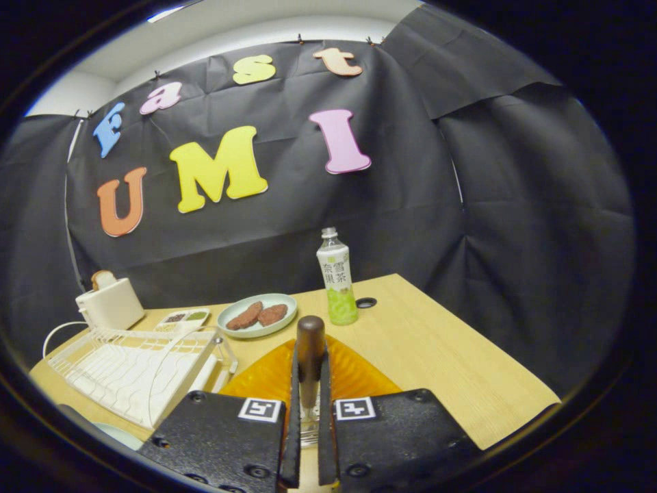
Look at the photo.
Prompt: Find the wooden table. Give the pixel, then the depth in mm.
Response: x=428, y=349, 288mm

